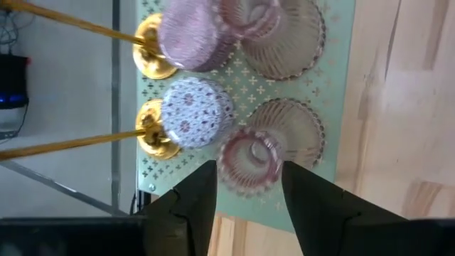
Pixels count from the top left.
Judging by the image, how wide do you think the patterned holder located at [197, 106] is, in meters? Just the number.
0.066
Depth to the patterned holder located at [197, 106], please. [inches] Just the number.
7.8
